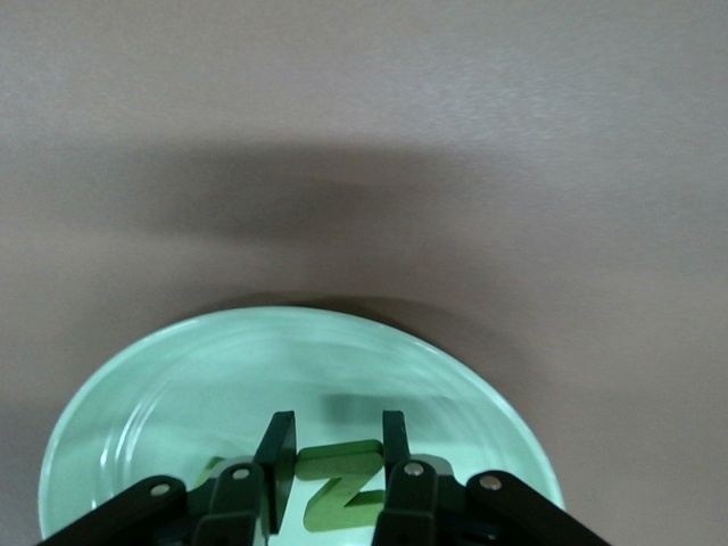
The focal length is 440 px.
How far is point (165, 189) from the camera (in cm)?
15.7
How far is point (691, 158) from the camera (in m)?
0.14
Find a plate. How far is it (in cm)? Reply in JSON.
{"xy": [190, 395], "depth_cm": 17.3}
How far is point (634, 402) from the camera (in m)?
0.17
